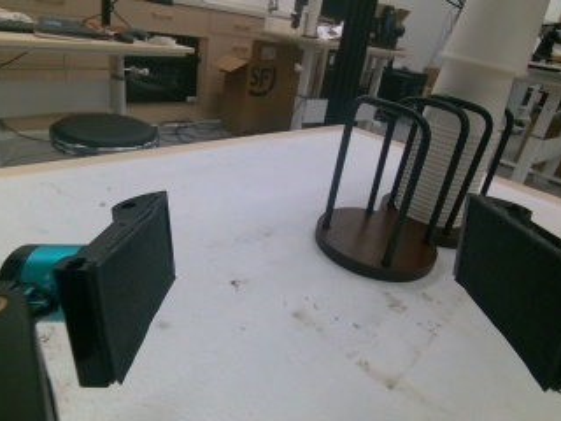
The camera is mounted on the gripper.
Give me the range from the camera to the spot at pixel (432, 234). It's about 13.2 inches away.
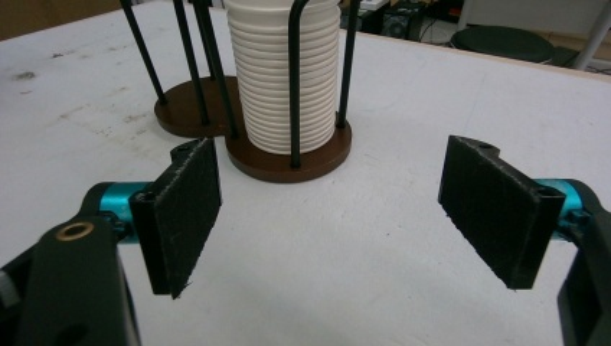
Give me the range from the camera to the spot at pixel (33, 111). It's about 12.9 inches away.
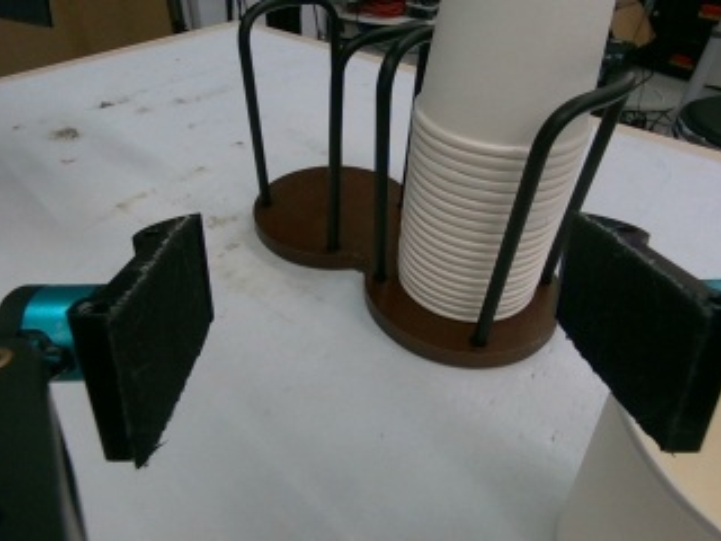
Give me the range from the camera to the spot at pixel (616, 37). It's about 90.9 inches away.
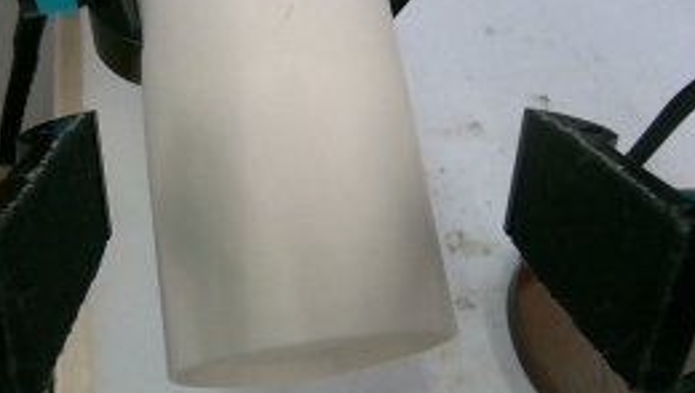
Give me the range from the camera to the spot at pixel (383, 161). It's about 4.0 inches away.
